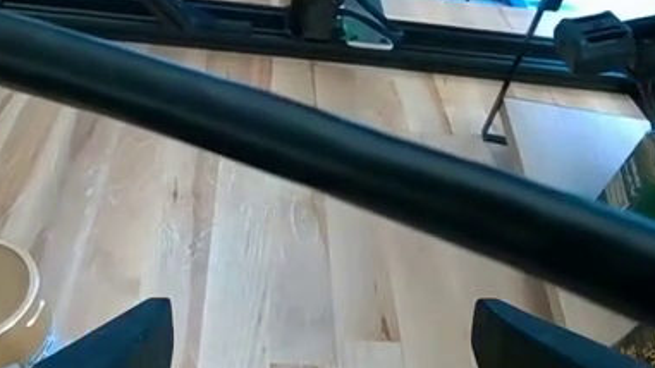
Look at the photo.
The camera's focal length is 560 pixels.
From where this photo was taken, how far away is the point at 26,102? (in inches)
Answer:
19.0 inches
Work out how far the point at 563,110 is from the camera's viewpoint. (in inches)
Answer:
21.0 inches
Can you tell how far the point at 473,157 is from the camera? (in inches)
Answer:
21.1 inches
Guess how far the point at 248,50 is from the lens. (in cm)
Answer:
60.1 centimeters
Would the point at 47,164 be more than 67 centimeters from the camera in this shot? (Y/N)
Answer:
N
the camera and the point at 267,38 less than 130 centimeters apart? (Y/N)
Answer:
Y
